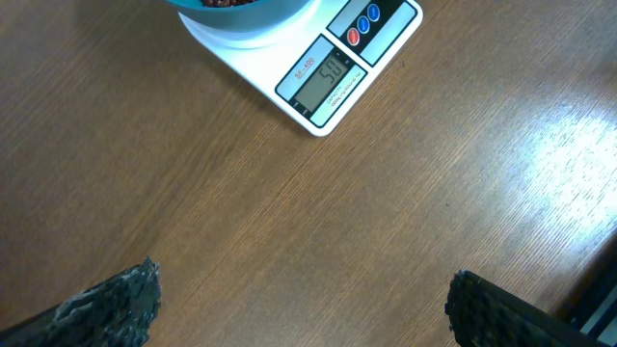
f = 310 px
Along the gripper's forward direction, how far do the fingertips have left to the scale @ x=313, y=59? Along the tool axis, the scale @ x=313, y=59 sits beyond the tool tip by 0.228 m.
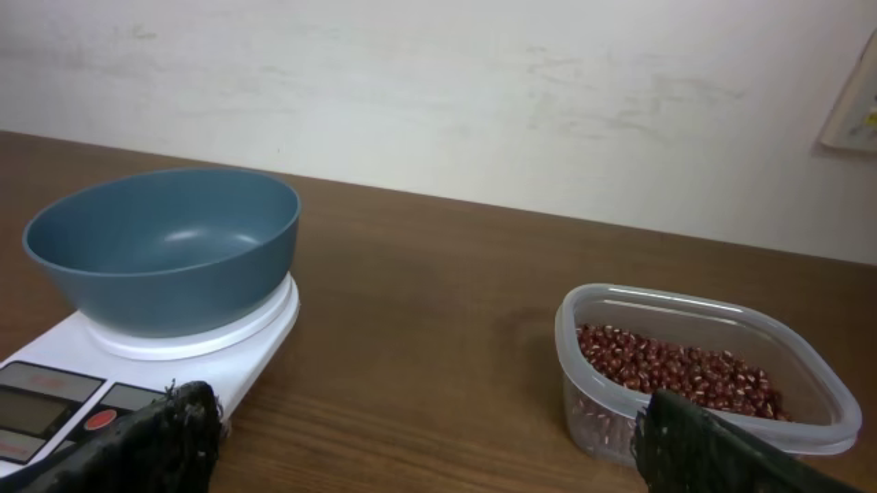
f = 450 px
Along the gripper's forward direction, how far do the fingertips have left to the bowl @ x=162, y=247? Along the tool axis, the bowl @ x=162, y=247 sits beyond the tool tip by 0.263 m.
